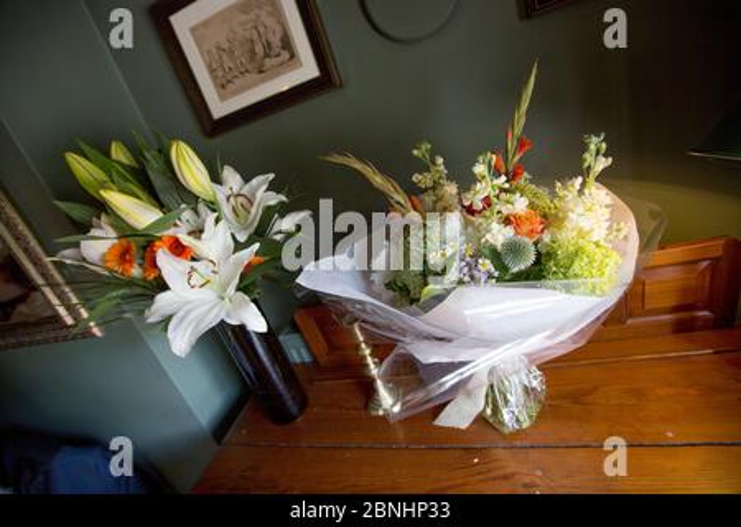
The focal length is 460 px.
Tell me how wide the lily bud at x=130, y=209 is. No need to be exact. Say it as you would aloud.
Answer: Four centimetres
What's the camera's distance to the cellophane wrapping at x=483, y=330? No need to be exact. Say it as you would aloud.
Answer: Fifty-eight centimetres
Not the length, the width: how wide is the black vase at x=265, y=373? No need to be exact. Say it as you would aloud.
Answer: Nine centimetres
